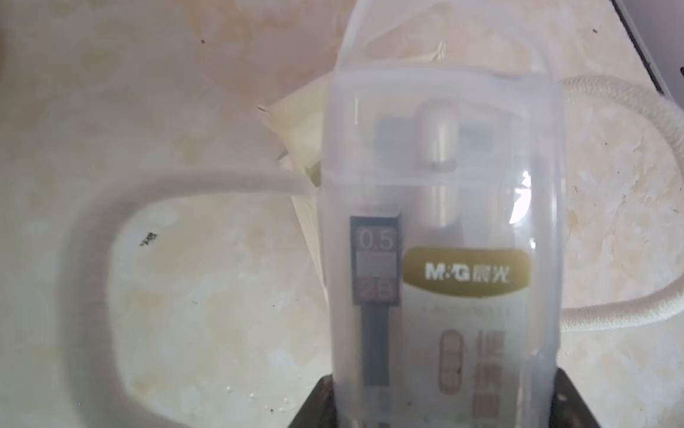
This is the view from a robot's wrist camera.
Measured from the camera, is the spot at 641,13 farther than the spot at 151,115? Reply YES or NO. YES
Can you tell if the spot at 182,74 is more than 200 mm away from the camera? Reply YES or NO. YES
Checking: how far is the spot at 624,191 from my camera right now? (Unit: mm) 395
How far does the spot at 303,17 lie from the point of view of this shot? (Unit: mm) 392
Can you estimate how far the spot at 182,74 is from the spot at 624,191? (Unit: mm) 467
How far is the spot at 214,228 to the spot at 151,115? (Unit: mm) 103
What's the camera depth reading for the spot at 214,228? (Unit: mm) 358
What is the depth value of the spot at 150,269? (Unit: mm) 351
